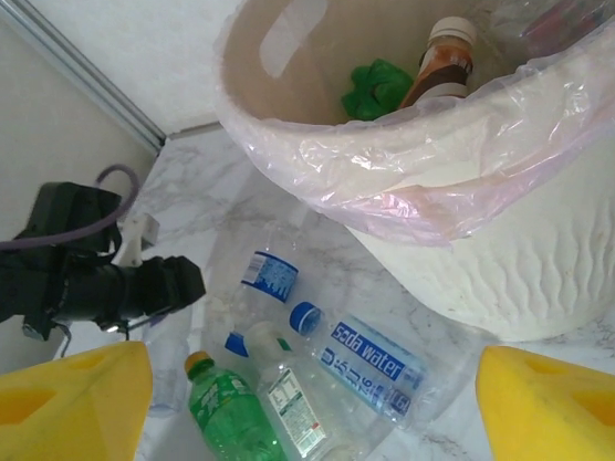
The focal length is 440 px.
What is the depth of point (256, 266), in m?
0.494
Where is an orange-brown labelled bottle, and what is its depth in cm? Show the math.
Pixel: (446, 67)
Opposite edges: (423, 59), (467, 78)
Size in pixels = sqrt((467 - 423)^2 + (78 - 59)^2) = 48 px
Real size: about 3.4 cm
Depth = focal length * real size / size in pixels = 440 * 3.4 / 48 = 31.2 cm
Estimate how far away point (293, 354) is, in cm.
42.6
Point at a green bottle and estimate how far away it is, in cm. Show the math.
Pixel: (227, 410)
Opposite edges: (199, 427), (257, 398)
Size in pixels = sqrt((257 - 199)^2 + (427 - 398)^2) = 65 px
Real size: about 5.9 cm
Depth = focal length * real size / size in pixels = 440 * 5.9 / 65 = 39.9 cm
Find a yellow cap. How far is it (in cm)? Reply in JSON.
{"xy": [197, 356], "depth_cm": 48.2}
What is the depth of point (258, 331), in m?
0.461
